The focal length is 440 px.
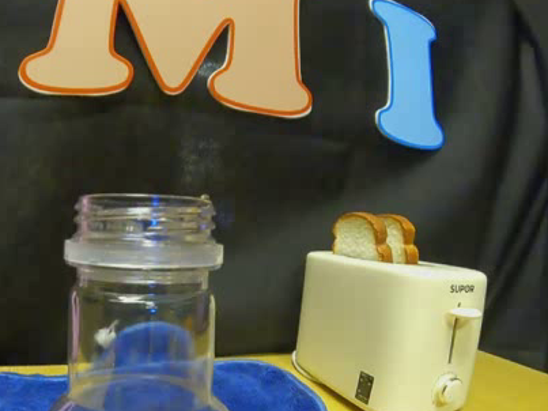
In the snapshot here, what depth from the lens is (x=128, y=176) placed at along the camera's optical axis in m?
0.47

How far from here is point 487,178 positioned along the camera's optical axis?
0.70 m

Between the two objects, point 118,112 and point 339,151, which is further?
point 339,151

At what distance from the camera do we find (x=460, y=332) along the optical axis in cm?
36.3

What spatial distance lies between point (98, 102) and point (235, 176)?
194mm

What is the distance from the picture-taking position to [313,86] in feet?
1.94

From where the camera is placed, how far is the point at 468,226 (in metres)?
0.69

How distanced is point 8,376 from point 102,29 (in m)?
0.44

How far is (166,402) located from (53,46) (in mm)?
472

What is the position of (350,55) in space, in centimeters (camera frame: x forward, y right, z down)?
(62.1, 12.4, -26.0)

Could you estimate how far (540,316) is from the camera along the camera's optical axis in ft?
2.29

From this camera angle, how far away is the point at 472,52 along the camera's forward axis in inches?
27.88

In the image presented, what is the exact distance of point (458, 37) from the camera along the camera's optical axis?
708 mm

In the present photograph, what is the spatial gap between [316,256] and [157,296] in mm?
417

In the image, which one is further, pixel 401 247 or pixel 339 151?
pixel 339 151

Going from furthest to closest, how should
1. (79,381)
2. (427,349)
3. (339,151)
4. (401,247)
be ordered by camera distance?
(339,151) → (401,247) → (427,349) → (79,381)

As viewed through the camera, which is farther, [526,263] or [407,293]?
[526,263]

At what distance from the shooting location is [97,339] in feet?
0.29

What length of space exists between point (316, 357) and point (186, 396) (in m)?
0.39

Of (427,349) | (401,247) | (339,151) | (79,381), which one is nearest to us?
(79,381)

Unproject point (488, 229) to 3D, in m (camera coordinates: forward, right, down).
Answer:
(0.704, 0.380, 0.023)

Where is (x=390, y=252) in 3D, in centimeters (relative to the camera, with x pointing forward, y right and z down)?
(43.2, 12.0, 4.8)

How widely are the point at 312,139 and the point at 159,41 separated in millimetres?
243
